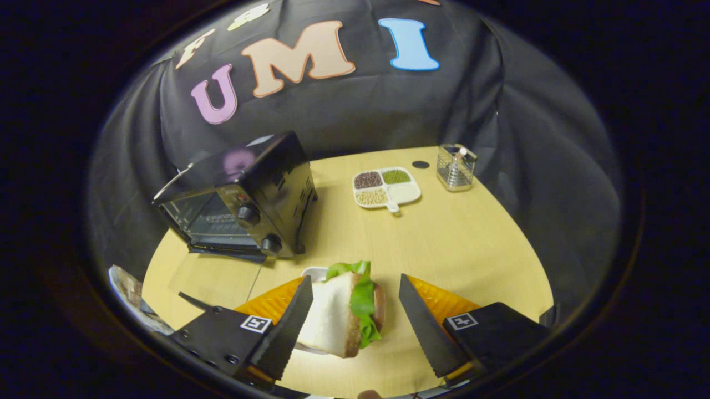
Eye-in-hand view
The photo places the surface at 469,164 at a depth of 35 centimetres.
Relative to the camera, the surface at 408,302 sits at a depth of 11 centimetres.
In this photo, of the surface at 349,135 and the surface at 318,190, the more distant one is the surface at 349,135.
